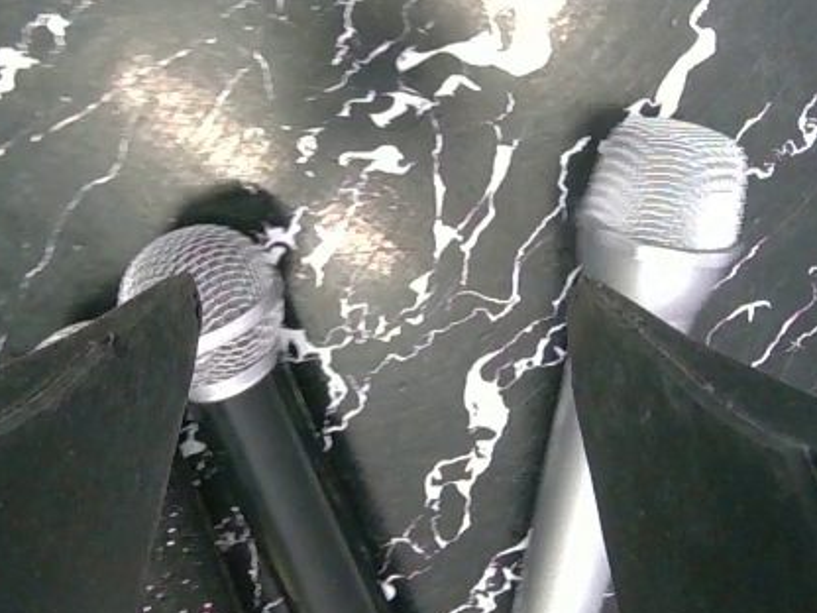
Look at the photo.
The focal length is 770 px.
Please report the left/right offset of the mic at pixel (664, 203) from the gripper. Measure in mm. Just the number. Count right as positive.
81
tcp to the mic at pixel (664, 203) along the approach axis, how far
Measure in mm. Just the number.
60
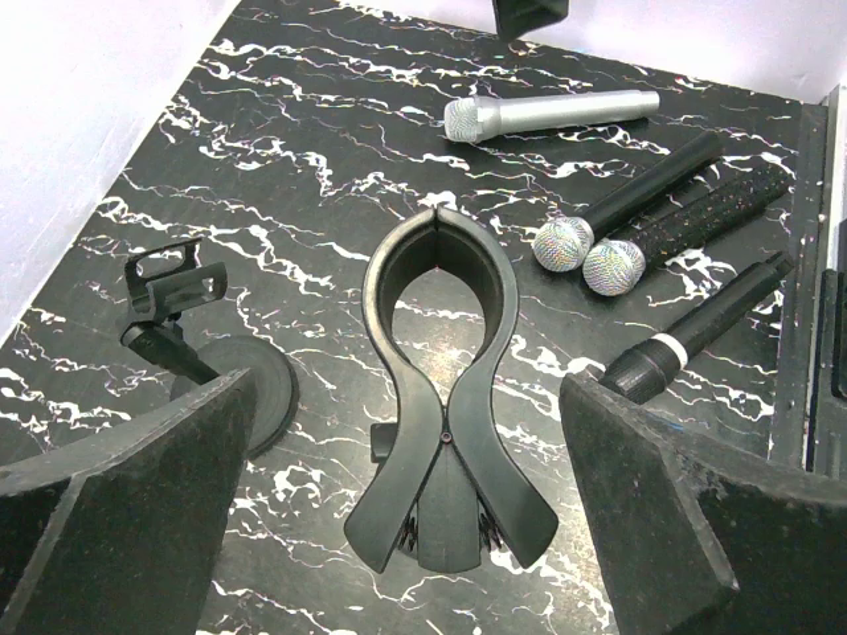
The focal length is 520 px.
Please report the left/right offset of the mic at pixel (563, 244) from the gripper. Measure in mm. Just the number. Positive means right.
137
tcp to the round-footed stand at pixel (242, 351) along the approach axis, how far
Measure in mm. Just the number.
201
